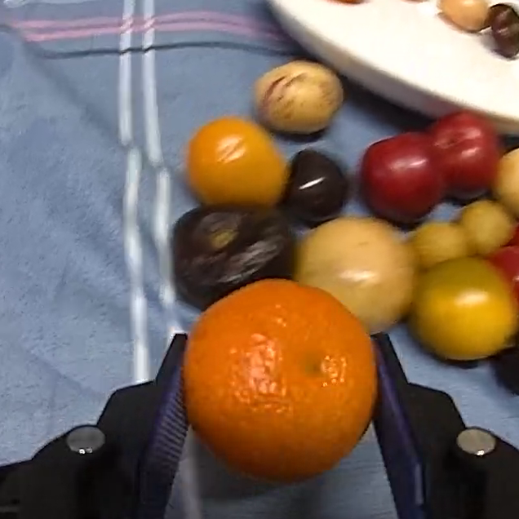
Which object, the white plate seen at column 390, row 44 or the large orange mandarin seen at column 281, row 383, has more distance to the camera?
The white plate
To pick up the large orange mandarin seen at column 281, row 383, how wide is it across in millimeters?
41 mm
